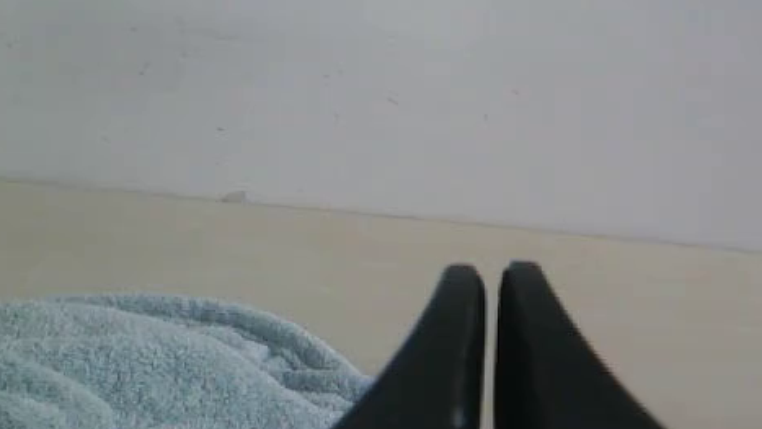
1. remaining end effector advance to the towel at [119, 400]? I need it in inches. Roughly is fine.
10 in ahead.
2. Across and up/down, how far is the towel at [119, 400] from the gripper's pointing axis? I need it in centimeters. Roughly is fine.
Shift 21 cm left and 24 cm down.
